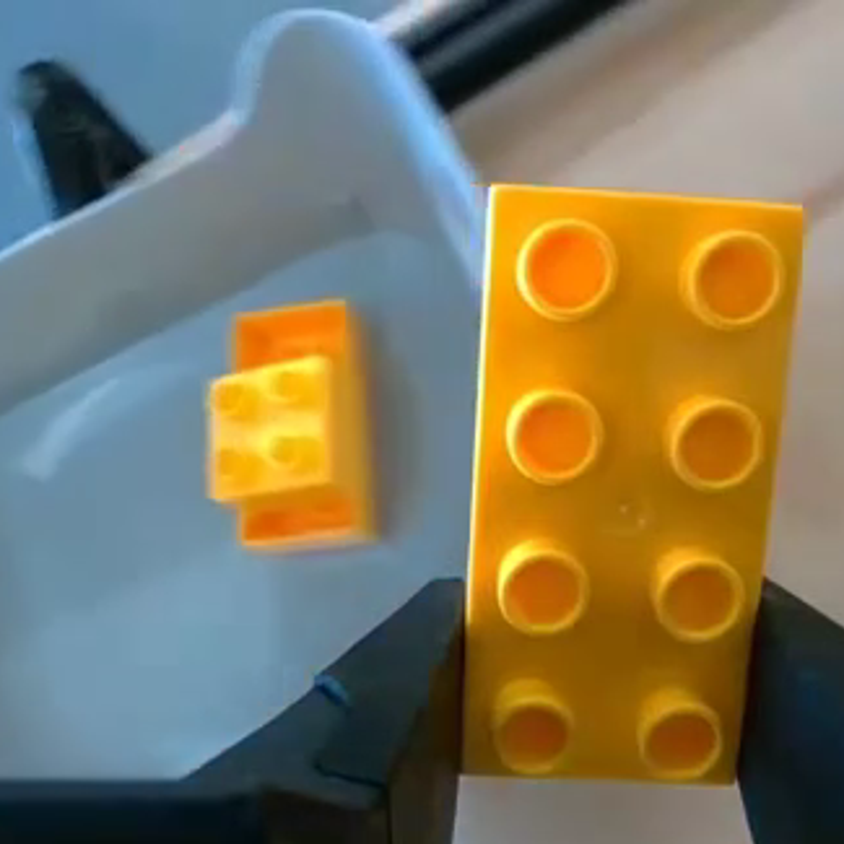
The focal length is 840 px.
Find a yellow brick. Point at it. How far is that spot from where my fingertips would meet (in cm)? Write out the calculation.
Where the fingertips would meet: at (595, 622), depth ≈ 11.0 cm
Yellow brick: at (289, 471), depth ≈ 20.3 cm
Ahead = object depth - fingertip depth = 20.3 - 11.0 = 9.3 cm
Right of the fingertips ≈ -6.5 cm
Down from the fingertips ≈ -2.0 cm
Straight-line distance = √(ahead² + right² + down²) = √(9.3² + (-6.5)² + (-2.0)²) = 11.5 cm
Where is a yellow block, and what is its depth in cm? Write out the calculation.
Pixel: (642, 281)
Edges: (614, 775), (647, 196)
Size in the image = √((647 - 614)² + (775 - 196)²) = 580 px
Real size ≈ 6.1 cm
Distance = focal length · real size / size in the image = 840 · 6.1 / 580 = 8.8 cm
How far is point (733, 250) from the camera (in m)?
0.08
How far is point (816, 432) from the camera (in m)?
0.24
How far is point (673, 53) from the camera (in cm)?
26.8
